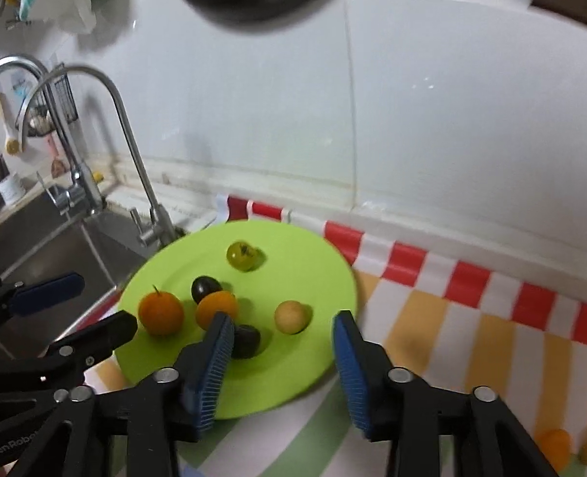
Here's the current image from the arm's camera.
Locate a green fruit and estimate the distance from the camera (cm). (243, 255), 28.2 cm
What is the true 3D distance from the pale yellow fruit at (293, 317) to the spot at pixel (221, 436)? around 10.5 cm
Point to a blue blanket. blue blanket not found
